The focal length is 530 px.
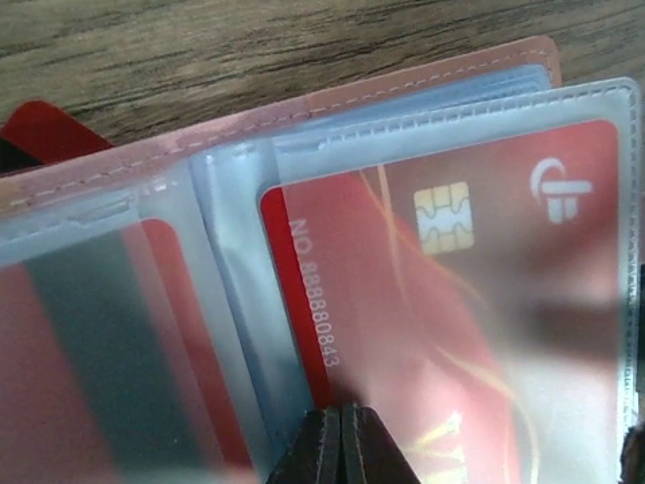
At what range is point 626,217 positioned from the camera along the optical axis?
3.15 inches

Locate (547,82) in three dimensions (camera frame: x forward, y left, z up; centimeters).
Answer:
(10.7, -4.6, 3.3)

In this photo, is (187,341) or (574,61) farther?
(574,61)

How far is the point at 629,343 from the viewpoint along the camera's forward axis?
0.293ft

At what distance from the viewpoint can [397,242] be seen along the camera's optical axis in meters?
0.082

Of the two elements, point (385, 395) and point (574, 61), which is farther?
point (574, 61)

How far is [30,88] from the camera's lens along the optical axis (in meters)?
0.070

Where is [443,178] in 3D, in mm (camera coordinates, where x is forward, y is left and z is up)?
(79, -18, 9)

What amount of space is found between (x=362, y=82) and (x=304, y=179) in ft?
0.079

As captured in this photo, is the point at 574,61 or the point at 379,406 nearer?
the point at 379,406

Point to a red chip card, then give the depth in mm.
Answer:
(440, 324), 88 mm

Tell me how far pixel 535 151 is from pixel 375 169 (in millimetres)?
24

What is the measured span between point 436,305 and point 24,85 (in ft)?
0.222

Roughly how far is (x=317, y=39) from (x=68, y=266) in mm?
52

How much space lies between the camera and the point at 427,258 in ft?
0.274

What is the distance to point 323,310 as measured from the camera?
85mm

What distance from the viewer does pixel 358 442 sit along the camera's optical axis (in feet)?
0.246

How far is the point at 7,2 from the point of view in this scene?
0.067m
